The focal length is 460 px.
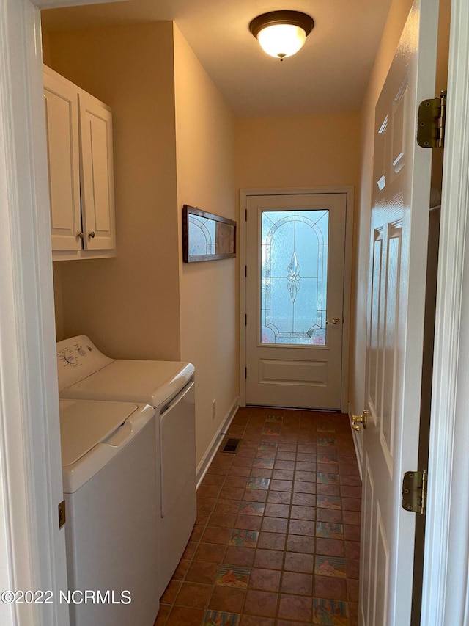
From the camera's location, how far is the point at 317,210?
13.6 feet

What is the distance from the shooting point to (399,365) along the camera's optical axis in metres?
1.01

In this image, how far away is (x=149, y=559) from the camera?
1843 mm

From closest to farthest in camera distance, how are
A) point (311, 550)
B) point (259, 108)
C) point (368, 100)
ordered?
point (311, 550) → point (368, 100) → point (259, 108)

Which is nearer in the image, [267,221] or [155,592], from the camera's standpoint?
[155,592]

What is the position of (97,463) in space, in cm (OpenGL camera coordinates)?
(-42, -46, -141)

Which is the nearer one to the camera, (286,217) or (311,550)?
(311,550)

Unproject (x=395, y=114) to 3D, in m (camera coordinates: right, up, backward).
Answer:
(0.41, 0.50, -1.17)

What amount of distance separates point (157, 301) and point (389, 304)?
161 cm

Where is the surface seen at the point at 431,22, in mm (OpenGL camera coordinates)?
(370, 543, -868)

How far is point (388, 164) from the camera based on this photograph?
1271mm

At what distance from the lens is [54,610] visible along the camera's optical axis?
1.08 m

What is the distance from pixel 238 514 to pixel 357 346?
1557 mm

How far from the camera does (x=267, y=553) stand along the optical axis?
7.75 ft

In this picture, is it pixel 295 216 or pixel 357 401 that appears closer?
pixel 357 401

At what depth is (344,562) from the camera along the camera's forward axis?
2.29 m

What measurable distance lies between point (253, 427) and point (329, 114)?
277 centimetres

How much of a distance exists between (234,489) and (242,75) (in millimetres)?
2760

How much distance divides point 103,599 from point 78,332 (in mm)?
1559

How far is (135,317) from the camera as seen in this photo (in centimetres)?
261

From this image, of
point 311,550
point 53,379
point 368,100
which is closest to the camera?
point 53,379

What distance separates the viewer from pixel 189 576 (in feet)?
7.22

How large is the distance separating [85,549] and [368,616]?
0.91m
